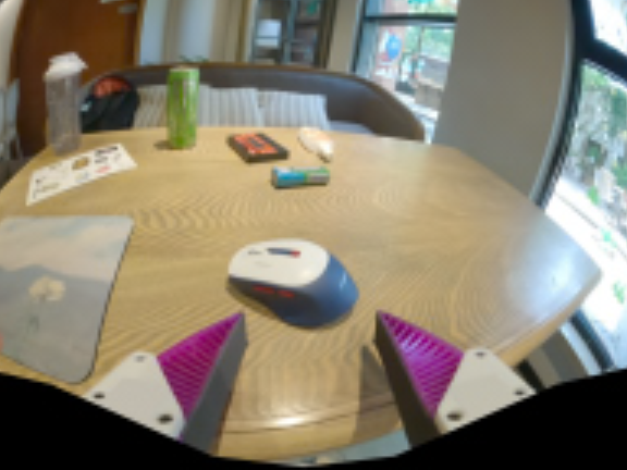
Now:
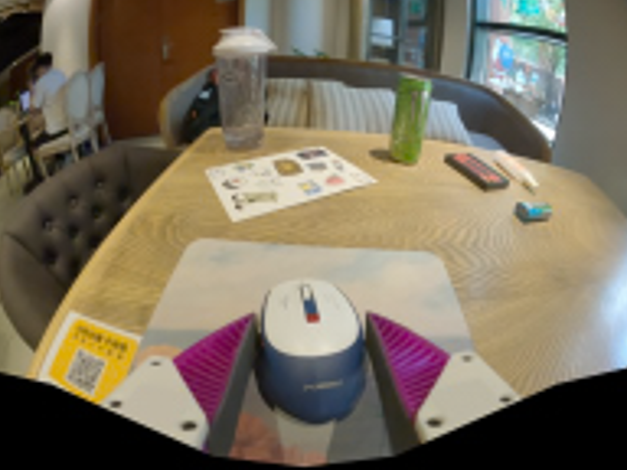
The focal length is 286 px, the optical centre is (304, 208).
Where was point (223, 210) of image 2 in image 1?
[25, 198]
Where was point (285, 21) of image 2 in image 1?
[177, 28]
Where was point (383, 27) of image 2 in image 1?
[270, 29]
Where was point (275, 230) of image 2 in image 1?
[43, 208]
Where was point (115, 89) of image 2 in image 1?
[27, 106]
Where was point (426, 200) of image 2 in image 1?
[167, 177]
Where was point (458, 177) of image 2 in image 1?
[230, 155]
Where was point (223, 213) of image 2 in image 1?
[24, 201]
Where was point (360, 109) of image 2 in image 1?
[217, 108]
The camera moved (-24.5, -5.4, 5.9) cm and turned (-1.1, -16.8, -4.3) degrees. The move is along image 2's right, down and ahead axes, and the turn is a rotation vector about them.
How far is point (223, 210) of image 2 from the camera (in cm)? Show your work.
Match in image 1: (25, 198)
Lens distortion: too large to triangulate
Depth ≈ 33.9 cm
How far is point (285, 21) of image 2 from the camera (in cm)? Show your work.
Match in image 1: (177, 28)
Lens distortion: too large to triangulate
Depth ≈ 232.0 cm
